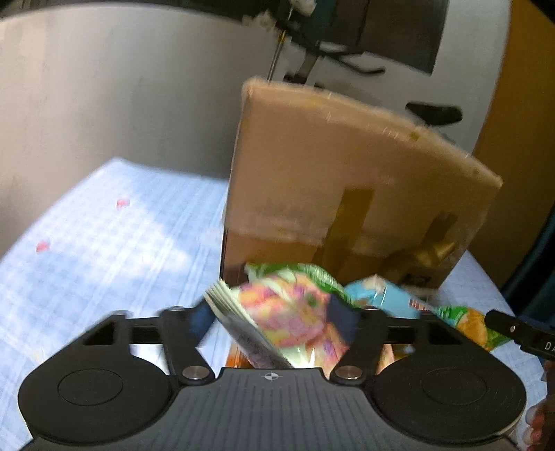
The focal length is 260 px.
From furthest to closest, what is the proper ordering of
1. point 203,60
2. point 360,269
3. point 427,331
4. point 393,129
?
point 203,60 → point 360,269 → point 393,129 → point 427,331

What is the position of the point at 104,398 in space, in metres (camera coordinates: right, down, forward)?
(-0.042, 0.040, 0.042)

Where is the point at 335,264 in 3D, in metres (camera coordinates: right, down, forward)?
(0.058, 0.033, 0.251)

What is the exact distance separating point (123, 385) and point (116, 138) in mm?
1086

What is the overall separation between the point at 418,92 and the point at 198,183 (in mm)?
1185

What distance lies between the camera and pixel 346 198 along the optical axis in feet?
0.687

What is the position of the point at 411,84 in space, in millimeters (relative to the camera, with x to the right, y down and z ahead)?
(684, -751, 1031)

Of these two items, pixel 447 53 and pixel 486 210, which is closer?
pixel 486 210

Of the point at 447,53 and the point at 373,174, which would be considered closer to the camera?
the point at 373,174

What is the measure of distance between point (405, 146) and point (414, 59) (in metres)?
1.307

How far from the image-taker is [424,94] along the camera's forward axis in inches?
39.70

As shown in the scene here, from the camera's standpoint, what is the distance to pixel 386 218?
21.8 centimetres

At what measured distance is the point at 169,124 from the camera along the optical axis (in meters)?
1.014

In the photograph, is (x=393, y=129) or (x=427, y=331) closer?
(x=427, y=331)

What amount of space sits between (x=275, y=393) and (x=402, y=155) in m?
0.192

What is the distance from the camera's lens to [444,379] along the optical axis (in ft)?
0.162

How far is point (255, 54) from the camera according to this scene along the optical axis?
3.715 ft

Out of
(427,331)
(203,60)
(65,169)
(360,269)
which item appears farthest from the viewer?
(203,60)

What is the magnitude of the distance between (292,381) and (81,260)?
1.059 feet

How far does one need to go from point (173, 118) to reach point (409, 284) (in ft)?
3.680

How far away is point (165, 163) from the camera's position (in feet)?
3.627

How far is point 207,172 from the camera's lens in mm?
1344

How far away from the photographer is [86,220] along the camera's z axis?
31.8 centimetres
